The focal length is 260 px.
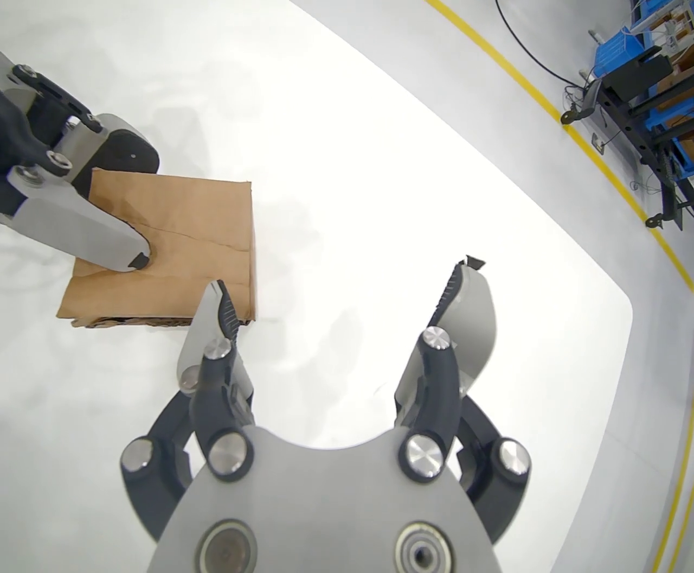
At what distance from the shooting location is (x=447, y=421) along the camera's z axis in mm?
65

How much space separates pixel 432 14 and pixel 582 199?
4.307 feet

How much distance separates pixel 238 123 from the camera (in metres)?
0.233

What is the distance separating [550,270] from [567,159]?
166.6 cm

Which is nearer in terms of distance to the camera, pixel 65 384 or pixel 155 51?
pixel 65 384

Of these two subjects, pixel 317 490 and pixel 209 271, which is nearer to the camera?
pixel 317 490

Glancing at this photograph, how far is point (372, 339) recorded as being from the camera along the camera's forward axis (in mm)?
245

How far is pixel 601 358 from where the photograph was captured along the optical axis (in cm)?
33.0

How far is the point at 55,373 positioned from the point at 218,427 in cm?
20.9

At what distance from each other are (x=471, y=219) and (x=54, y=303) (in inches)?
15.39

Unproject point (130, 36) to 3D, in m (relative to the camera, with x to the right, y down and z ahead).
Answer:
(-0.179, -0.222, 0.215)

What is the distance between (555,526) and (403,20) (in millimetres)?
1829

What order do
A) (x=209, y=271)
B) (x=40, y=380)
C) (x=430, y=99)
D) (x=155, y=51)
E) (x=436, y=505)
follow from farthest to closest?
(x=430, y=99) → (x=155, y=51) → (x=40, y=380) → (x=209, y=271) → (x=436, y=505)

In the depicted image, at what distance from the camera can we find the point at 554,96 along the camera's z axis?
1421 millimetres

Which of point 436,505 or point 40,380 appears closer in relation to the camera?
point 436,505

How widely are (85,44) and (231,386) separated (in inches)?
12.90

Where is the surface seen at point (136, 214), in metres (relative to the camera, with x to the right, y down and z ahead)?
(-0.099, -0.034, 0.132)

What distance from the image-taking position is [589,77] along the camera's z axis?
1.578 meters

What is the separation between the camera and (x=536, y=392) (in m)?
0.292

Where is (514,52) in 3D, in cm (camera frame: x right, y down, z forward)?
(110.8, -135.2, 137.7)

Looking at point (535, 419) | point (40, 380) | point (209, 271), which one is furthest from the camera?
point (535, 419)

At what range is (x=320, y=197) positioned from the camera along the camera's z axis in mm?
245

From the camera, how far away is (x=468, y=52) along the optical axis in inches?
49.97
